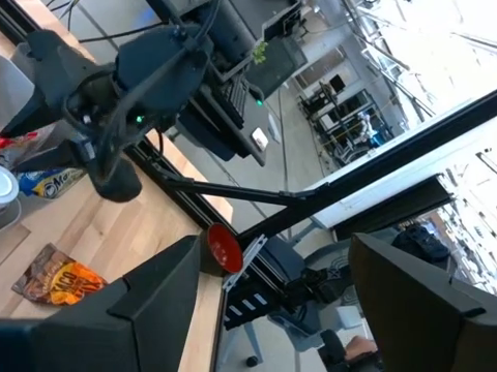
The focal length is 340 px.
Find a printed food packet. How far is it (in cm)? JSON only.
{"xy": [58, 280], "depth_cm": 42.8}
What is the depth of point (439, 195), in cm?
409.3
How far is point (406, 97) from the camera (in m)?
4.420
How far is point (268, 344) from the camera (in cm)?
216.4
